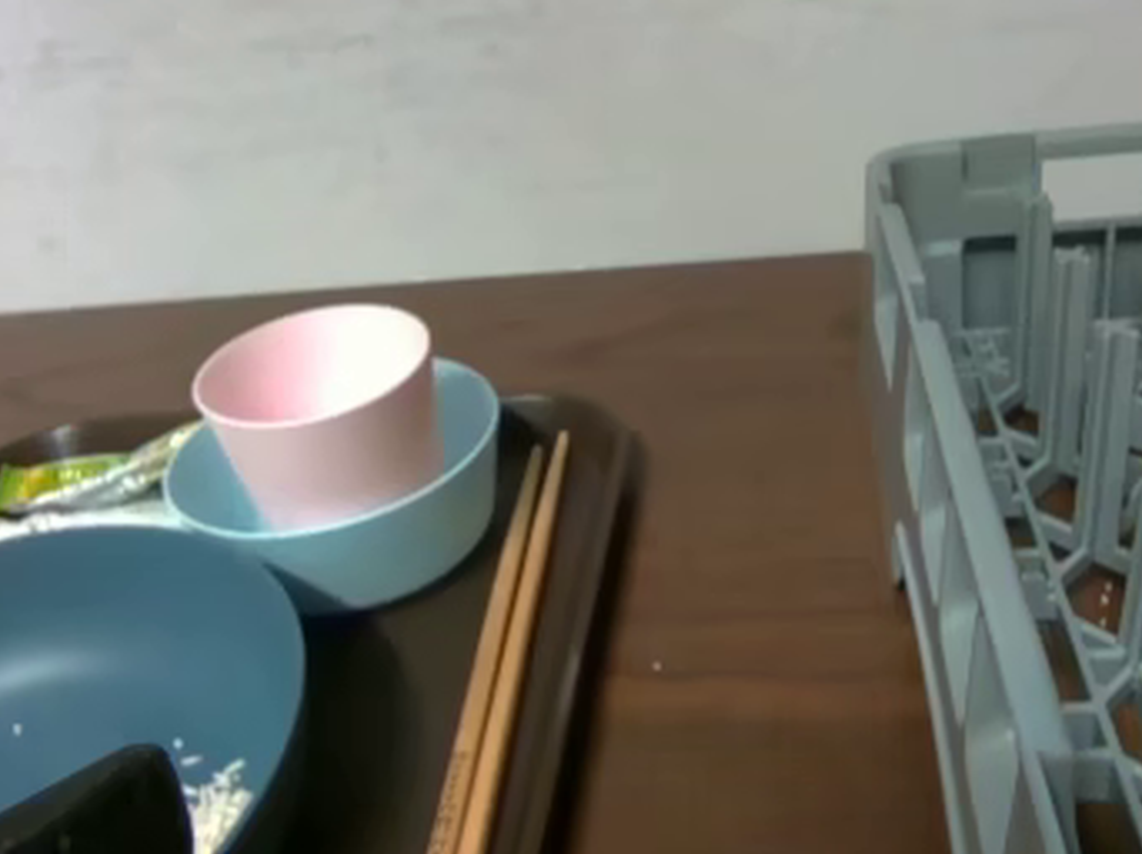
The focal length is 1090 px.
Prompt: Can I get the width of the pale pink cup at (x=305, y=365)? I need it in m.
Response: About 0.067 m.

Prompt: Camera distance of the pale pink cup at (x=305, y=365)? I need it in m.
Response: About 0.379 m.

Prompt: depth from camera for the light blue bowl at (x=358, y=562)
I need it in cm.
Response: About 36.1 cm.

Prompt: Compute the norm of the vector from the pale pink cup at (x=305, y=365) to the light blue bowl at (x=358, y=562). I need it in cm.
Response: About 7.4 cm.

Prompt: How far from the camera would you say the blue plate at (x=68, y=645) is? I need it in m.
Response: About 0.351 m.

